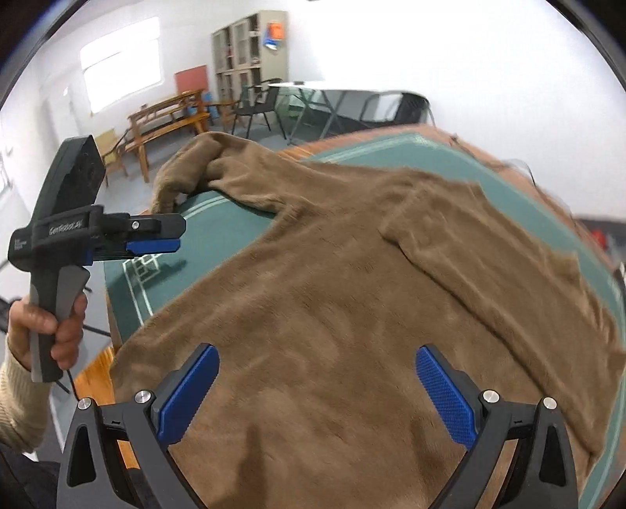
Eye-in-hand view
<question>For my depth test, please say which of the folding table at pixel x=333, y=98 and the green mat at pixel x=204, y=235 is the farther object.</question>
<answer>The folding table.</answer>
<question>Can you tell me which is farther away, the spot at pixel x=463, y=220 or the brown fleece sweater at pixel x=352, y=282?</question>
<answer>The spot at pixel x=463, y=220.</answer>
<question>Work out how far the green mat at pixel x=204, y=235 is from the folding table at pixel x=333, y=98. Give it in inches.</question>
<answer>93.2 inches.</answer>
